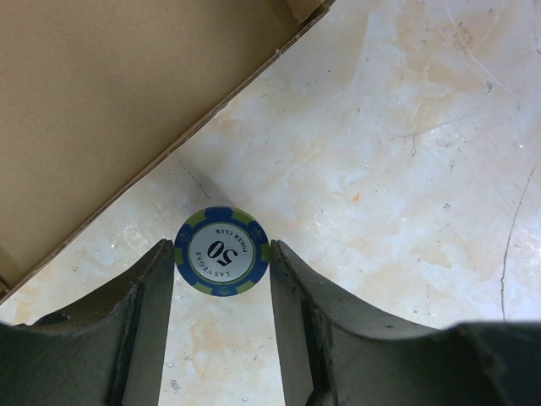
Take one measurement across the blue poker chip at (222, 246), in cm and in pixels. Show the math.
Real size ≈ 3.9 cm
Endpoints: (222, 206), (222, 296)
Size in pixels = 296 − 206 = 90 px
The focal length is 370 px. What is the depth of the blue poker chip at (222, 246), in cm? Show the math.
Depth = focal length × real size / size in pixels = 370 × 3.9 / 90 = 16.0 cm
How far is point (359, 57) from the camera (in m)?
0.15
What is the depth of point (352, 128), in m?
0.15
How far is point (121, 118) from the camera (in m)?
0.16
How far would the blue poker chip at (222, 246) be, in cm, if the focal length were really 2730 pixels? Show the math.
Depth = focal length × real size / size in pixels = 2730 × 3.9 / 90 = 118.3 cm
